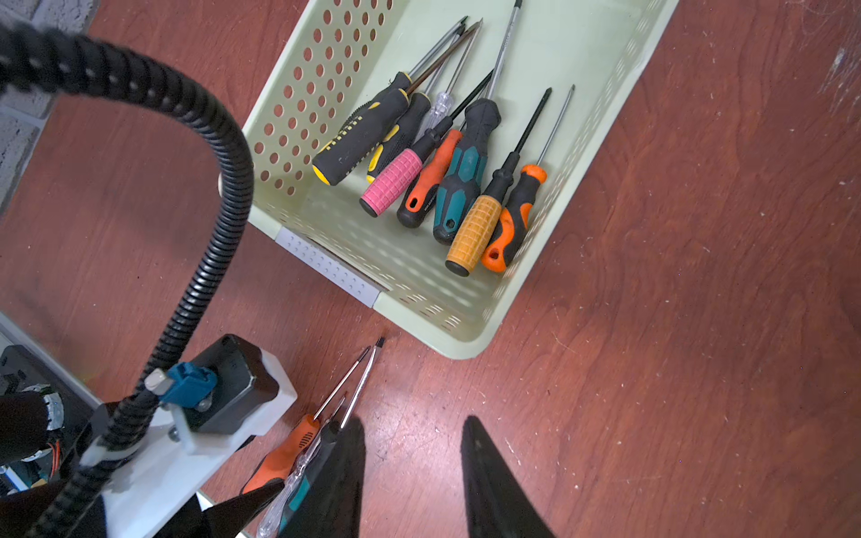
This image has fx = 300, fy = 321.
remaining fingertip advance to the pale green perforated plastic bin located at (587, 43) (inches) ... 9.2
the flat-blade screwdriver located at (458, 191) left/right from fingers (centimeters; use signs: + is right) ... +2.8
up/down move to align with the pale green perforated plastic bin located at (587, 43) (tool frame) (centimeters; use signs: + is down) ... -12.9
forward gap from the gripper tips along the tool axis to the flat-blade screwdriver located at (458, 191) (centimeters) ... 16.2
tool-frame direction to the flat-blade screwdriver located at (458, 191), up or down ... up
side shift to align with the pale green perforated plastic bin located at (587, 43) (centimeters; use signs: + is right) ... +13.5
